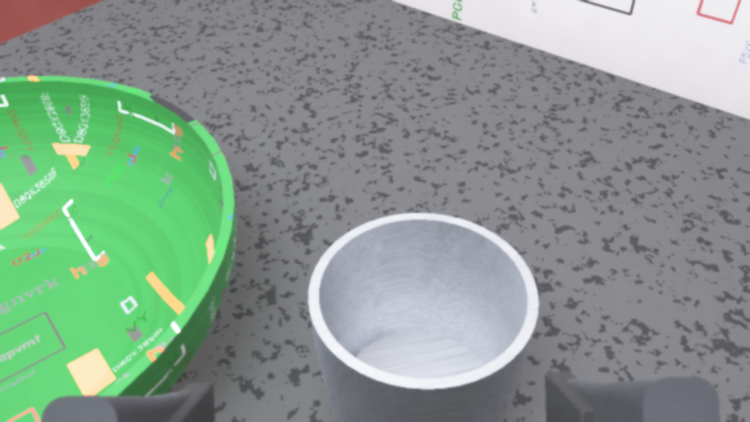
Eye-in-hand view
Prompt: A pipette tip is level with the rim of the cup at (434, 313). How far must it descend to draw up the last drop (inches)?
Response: ~2.4 in.

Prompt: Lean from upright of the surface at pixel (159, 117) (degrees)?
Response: ~5 deg.

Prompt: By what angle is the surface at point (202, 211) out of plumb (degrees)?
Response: ~35 deg.

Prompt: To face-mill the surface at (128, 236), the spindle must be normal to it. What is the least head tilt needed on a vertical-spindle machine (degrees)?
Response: ~28 deg.

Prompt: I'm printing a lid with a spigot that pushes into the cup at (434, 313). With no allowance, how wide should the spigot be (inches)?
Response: ~2.7 in.

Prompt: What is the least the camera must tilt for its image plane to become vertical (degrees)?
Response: ~42 deg.

